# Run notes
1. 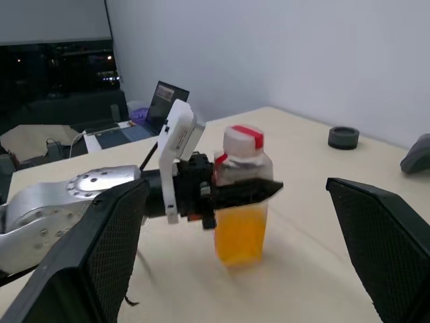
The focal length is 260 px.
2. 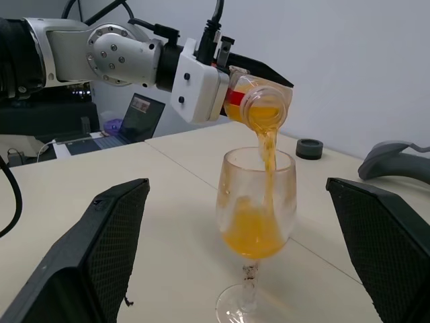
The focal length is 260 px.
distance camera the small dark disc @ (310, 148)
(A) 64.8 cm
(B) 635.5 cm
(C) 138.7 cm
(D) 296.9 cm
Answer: (A)
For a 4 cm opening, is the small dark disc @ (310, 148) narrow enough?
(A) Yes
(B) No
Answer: (B)
